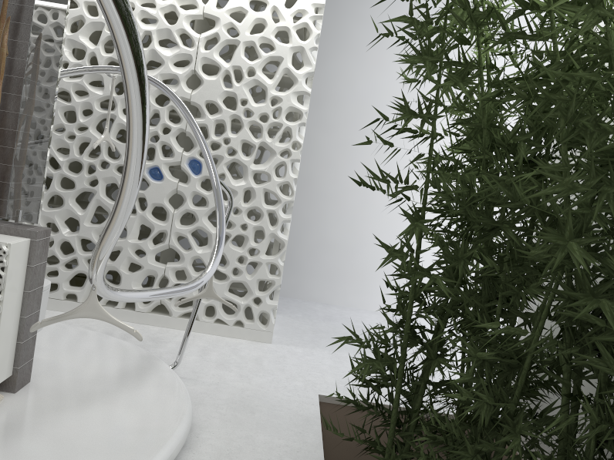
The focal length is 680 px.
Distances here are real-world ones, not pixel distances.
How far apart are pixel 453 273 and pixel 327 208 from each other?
4.67 metres

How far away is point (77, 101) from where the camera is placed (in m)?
5.76

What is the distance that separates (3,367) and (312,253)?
198 inches

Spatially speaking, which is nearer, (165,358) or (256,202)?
(165,358)

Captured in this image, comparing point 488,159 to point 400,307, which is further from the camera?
point 400,307

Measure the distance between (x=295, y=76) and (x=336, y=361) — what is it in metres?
2.42

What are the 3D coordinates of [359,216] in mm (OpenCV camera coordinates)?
(620, -157, 8139)

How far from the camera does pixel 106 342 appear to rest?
470cm

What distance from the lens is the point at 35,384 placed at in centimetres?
373

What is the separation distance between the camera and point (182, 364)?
497cm

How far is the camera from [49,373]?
3927 millimetres

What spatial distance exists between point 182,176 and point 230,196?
6.35 ft

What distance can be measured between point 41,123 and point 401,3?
546cm

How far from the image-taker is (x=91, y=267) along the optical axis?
254cm

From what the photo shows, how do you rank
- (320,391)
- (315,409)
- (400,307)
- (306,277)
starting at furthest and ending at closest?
1. (306,277)
2. (320,391)
3. (315,409)
4. (400,307)

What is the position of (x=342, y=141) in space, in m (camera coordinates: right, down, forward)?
(0.42, -1.05, 8.06)

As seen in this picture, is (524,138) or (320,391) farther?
(320,391)

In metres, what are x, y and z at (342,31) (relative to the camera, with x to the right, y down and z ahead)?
(0.42, -2.33, 7.96)

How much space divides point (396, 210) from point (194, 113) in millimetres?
2778

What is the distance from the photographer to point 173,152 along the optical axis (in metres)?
5.82

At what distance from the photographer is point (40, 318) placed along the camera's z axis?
4.04m

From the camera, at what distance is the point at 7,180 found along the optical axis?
11.7ft

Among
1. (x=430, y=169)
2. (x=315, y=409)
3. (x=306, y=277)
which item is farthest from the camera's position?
(x=306, y=277)
